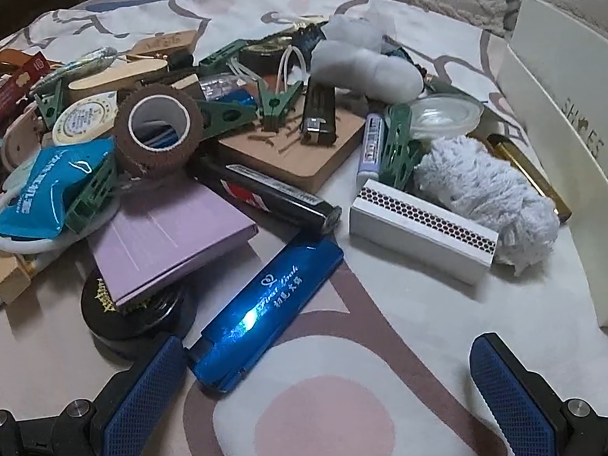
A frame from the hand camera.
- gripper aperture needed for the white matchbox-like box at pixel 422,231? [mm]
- 25 mm
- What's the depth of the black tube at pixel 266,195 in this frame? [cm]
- 14.4 cm
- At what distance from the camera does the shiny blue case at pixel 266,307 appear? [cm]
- 11.9 cm
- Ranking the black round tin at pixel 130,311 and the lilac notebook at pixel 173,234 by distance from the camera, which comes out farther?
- the lilac notebook
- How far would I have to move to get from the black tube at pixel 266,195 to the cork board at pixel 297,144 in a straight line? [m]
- 0.048 m
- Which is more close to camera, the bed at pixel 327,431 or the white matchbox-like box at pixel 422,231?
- the bed
